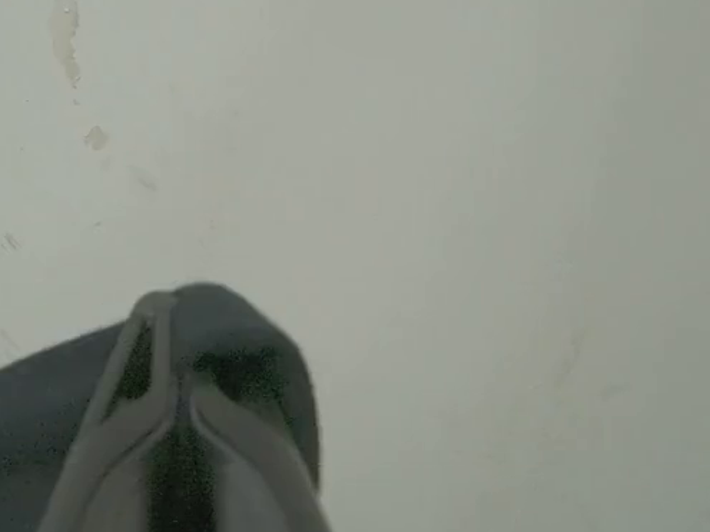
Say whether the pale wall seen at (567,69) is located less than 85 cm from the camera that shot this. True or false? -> true
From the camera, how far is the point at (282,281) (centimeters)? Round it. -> 47
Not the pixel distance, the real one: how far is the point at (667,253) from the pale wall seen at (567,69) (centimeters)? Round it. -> 13
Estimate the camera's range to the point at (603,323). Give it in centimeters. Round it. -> 47
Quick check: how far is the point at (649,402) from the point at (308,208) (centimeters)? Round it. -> 24
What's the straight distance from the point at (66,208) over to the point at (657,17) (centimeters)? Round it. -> 39
